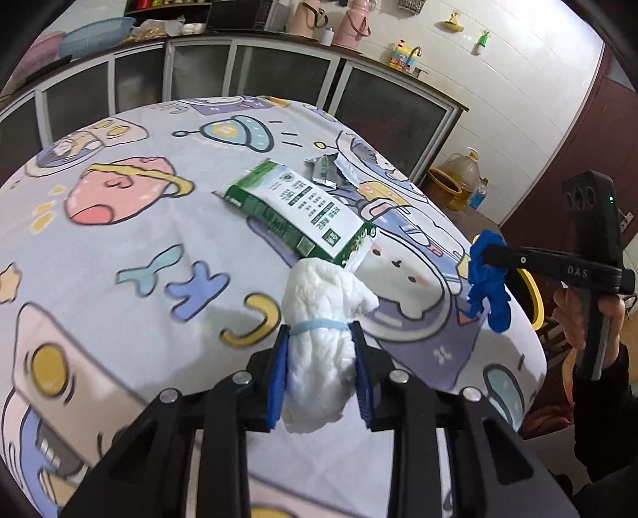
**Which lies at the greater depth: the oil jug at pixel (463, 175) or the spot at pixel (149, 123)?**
That would be the oil jug at pixel (463, 175).

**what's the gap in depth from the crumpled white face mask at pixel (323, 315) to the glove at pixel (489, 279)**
The glove at pixel (489, 279) sits 75 millimeters further back.

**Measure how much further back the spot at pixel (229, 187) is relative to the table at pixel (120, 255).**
Depth difference is 89 millimeters.

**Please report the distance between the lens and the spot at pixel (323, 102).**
1063 millimeters from the camera.

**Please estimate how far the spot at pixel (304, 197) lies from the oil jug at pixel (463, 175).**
~1790 millimeters

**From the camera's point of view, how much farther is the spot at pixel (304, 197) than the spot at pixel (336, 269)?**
About 110 millimeters further away.

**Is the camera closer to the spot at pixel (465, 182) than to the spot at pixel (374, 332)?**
No.

